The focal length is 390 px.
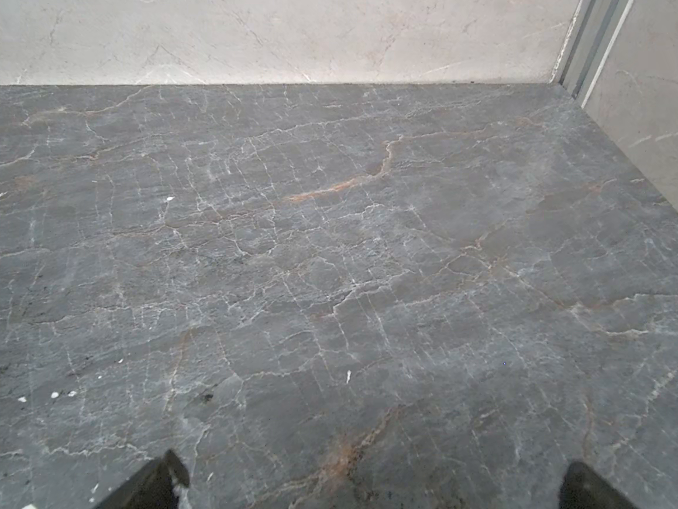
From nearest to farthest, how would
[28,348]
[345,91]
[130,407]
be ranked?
[130,407] < [28,348] < [345,91]

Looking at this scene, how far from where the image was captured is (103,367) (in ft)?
0.67

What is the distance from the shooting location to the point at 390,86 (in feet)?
1.31

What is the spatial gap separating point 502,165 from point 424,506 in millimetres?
248

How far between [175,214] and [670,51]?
0.44m

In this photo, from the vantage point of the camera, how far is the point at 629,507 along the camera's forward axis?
6.9cm

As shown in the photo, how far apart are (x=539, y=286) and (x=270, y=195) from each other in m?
0.19

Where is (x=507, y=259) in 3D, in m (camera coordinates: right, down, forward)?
(0.111, 0.003, 0.249)

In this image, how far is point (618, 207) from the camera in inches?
11.15

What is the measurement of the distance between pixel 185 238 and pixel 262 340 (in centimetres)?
9.1

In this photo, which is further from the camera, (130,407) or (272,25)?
(272,25)

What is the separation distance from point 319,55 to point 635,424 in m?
0.40

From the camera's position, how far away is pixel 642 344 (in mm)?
209

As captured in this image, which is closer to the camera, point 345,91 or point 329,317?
point 329,317

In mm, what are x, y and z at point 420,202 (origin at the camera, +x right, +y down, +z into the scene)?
(60, -35, 285)

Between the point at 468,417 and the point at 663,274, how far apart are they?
0.561ft

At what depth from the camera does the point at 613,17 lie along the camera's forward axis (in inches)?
15.16

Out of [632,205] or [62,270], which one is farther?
[632,205]

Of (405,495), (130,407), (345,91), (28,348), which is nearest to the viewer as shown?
(405,495)

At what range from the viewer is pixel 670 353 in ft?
0.67

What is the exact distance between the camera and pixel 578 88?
436 millimetres

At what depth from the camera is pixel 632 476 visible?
167mm

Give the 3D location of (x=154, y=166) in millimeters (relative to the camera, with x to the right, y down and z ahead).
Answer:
(-139, -63, 311)
